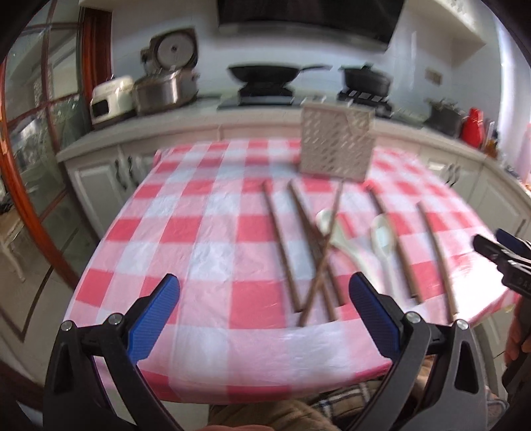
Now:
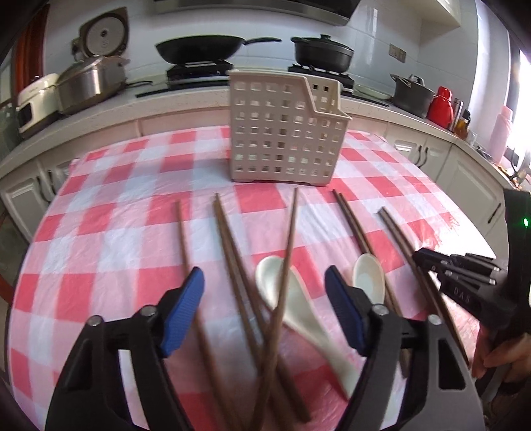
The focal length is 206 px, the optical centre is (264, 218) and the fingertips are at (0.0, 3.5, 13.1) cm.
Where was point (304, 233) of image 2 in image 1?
[346, 206]
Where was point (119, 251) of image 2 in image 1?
[222, 205]
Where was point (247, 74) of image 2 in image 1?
[312, 106]
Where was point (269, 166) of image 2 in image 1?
[325, 167]
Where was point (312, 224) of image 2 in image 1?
[350, 202]
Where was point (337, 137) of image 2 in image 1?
[368, 150]
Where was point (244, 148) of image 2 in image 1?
[309, 154]
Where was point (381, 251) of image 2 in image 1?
[397, 225]
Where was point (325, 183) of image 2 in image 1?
[361, 180]
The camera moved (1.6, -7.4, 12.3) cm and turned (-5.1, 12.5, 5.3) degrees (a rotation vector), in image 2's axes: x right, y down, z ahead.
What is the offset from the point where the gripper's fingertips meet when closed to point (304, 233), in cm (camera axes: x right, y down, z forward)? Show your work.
Same point in image 1: (346, 206)
Lens distortion: small
Corrected for the turn = (346, 206) rotated by (5.1, -12.5, -5.3) degrees = (296, 183)
Shift in y = 183 - 233 = -50 px
Pixels from centre = 183 - 218 = -35 px
Depth = (focal length · move down - pixels from centre · move ahead) / shift = (206 · (-7.4) - (-35) · 12.3) / (-50) = (-1524.4 - (-430.5)) / (-50) = -1093.9 / (-50) = 21.9 cm
Right of the camera = (x - centre x) · depth / focal length = (304 - 264) · 21.9 / 206 = 4.3 cm
Down from the camera = (y - centre y) · depth / focal length = (233 - 218) · 21.9 / 206 = 1.6 cm
From the fingertips = (right, down, depth) - fingertips = (4.3, 1.6, 21.9) - (0.0, 3.5, 13.1) = (4.3, -1.9, 8.8) cm
Is that point where the fingertips would close? no
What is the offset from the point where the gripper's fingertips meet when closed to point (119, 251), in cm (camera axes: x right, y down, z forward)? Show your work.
Same point in image 1: (222, 205)
Lens distortion: too large to triangulate
Depth ≈ 17.7 cm
Right of the camera ≈ -15.5 cm
Down from the camera ≈ 3.6 cm
From the fingertips = (right, down, depth) - fingertips = (-15.5, 3.6, 17.7) - (0.0, 3.5, 13.1) = (-15.5, 0.1, 4.6) cm
Is that point where the fingertips would close? no
